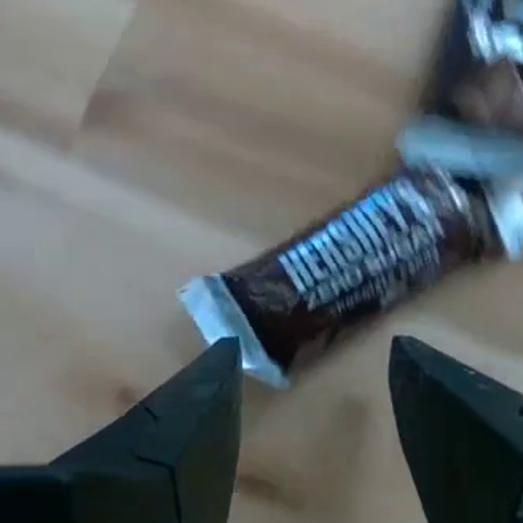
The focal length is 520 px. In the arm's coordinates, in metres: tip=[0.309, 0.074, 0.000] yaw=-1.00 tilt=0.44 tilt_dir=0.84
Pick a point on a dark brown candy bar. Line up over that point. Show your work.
Dark brown candy bar: pixel (369, 270)
Going straight down, the gripper lands at: (327, 356)
Offset right in the image ≈ 0.010 m
Offset up in the image ≈ 0.019 m
Image right, in the arm's axes = (cos(yaw), sin(yaw)) = (cos(-1.00), sin(-1.00)) = (0.540, -0.841)
Image up, in the arm's axes = (-sin(yaw), cos(yaw)) = (0.841, 0.540)
Move = offset right × image right + offset up × image up = 0.010 × (0.540, -0.841) + 0.019 × (0.841, 0.540) = (0.021, 0.002) m
Goal = tip + move = (0.309, 0.074) + (0.021, 0.002) = (0.330, 0.076) m
Length of the move = √(0.021² + 0.002²) = 0.021 m
Lined up before the move (within 0.02 m)? 0.021 ≥ 0.02, so no
